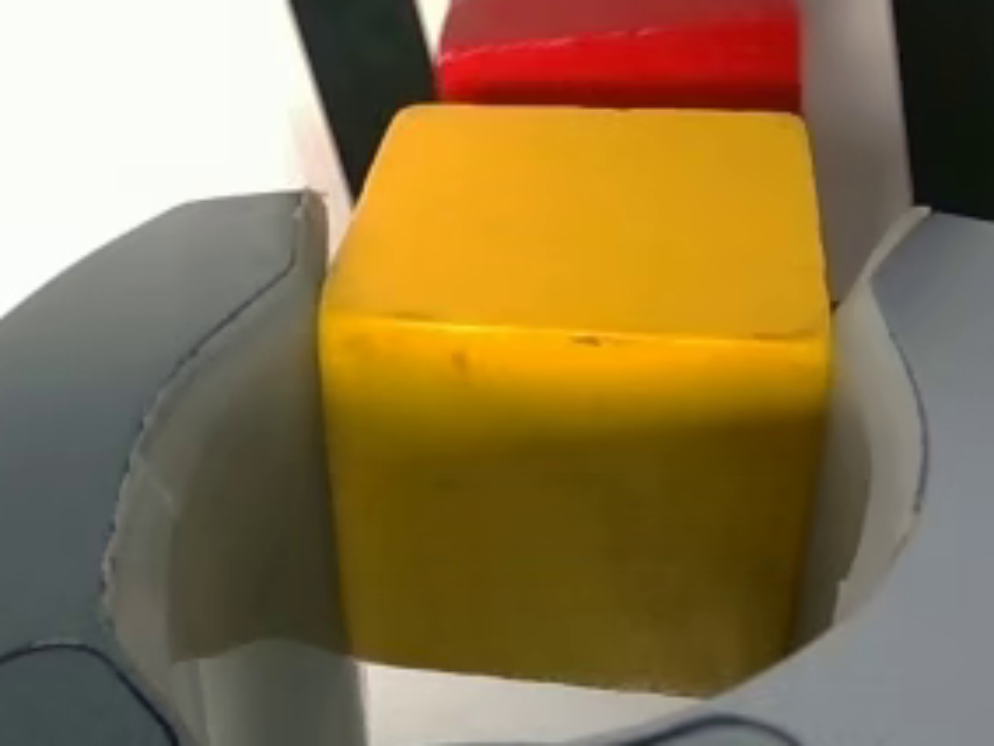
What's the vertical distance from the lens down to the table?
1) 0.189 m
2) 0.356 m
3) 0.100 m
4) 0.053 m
1
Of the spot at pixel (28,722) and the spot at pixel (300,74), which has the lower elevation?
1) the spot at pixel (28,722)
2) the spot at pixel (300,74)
2
